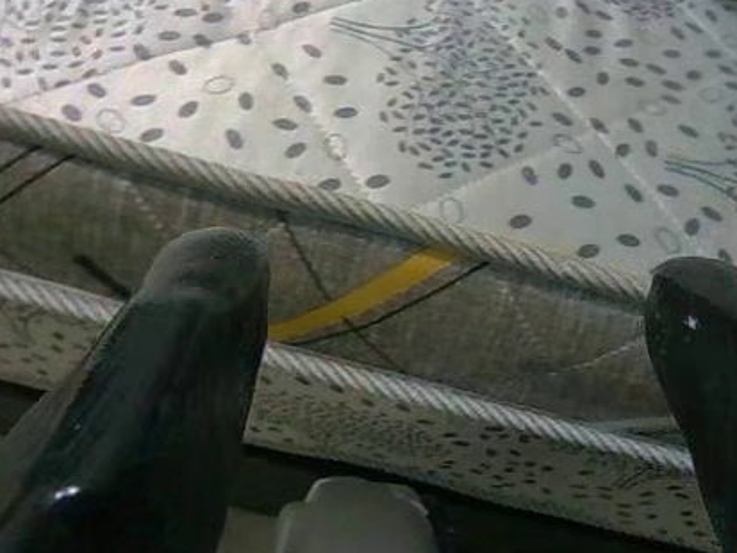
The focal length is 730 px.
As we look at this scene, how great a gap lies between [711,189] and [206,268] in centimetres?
24.1

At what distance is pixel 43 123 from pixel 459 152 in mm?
140

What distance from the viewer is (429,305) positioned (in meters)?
0.253

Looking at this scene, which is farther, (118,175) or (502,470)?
(502,470)

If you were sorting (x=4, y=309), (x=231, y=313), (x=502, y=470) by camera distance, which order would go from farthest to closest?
(x=502, y=470), (x=4, y=309), (x=231, y=313)

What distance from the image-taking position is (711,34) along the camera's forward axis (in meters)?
0.318

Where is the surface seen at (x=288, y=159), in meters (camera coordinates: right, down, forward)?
(-0.027, -0.040, 0.251)

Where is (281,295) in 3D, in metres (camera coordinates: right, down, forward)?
(-0.030, 0.006, 0.258)

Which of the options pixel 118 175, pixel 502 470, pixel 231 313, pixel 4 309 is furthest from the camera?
pixel 502 470

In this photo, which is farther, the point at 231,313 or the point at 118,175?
the point at 118,175

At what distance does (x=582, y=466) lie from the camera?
1.030ft

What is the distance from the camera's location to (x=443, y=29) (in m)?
0.291

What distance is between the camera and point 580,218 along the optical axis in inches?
10.04

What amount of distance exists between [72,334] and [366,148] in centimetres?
14.2

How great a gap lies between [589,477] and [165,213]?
215 mm

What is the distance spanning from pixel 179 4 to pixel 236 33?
0.026 m

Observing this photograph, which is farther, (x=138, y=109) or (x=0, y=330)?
(x=0, y=330)

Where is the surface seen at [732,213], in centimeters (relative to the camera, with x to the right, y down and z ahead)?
(13.9, -2.4, 26.6)

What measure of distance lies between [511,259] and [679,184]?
80 millimetres

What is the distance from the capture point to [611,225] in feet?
0.839

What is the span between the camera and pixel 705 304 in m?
0.084

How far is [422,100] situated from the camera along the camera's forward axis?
0.270 meters

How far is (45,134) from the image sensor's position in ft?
0.788
